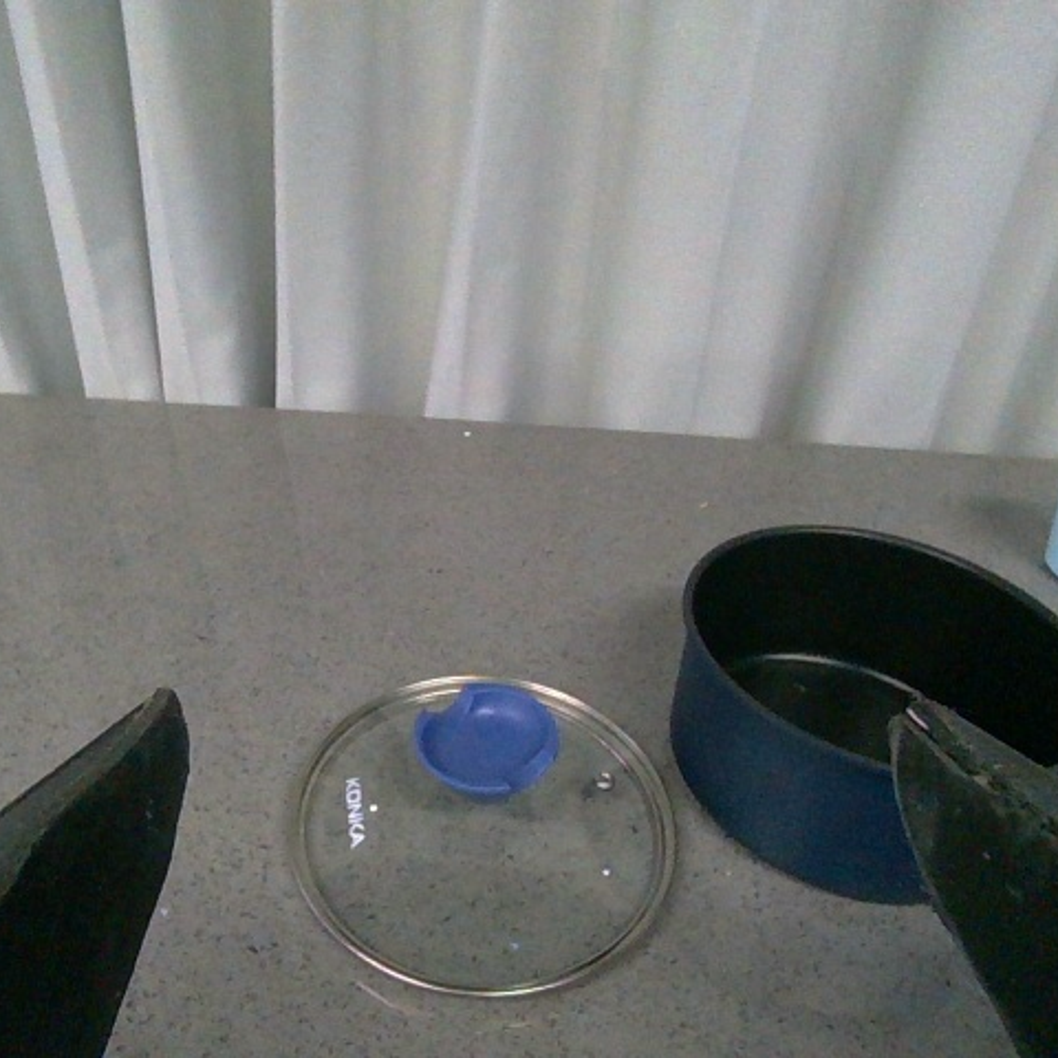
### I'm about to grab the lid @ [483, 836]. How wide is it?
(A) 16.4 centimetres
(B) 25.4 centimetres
A

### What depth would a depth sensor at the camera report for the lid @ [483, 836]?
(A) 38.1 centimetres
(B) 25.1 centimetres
A

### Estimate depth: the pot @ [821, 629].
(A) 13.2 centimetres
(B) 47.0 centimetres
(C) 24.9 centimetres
B

